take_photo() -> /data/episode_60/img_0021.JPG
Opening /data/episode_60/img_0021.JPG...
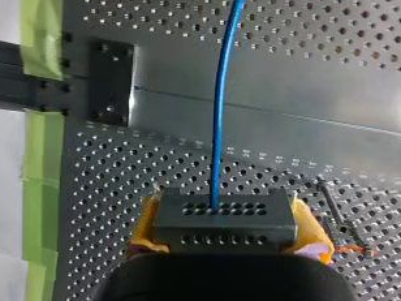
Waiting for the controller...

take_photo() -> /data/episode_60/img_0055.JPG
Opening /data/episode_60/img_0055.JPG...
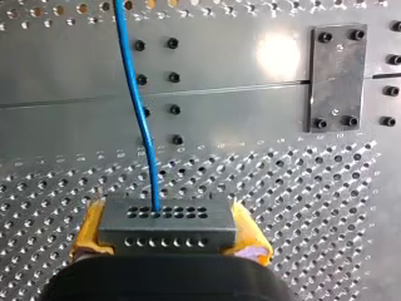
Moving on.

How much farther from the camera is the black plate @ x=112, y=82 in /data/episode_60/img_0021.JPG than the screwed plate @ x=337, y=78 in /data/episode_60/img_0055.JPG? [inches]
4.4 inches

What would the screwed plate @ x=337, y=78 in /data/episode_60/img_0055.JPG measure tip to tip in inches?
Roughly 3.8 inches

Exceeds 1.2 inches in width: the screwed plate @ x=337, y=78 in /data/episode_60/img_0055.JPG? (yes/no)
Yes

